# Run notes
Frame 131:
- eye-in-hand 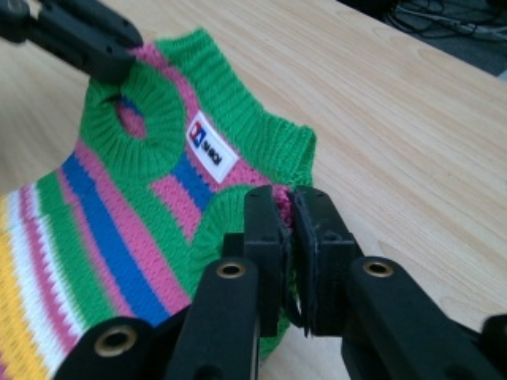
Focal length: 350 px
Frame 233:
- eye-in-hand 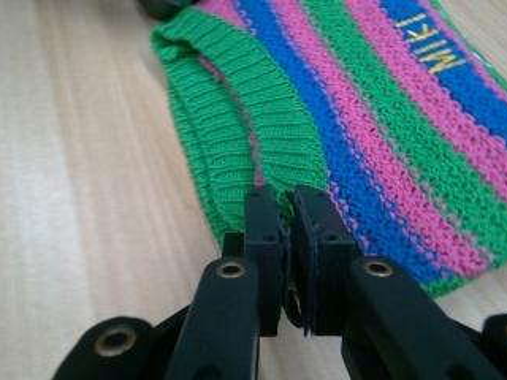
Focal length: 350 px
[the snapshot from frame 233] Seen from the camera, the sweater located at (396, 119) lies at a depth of 12 centimeters.
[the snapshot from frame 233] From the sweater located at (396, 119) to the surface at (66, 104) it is 13 centimeters.
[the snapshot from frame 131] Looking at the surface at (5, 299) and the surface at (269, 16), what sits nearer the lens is the surface at (5, 299).
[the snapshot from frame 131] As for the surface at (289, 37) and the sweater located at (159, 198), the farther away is the surface at (289, 37).
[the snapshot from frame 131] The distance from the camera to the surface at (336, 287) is 7 centimeters.
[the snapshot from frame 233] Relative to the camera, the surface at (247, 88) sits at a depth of 12 centimeters.
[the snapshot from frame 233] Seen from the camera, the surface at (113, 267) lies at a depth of 11 centimeters.
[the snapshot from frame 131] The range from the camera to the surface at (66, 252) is 18 centimeters.
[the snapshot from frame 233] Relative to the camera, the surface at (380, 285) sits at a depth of 6 centimeters.
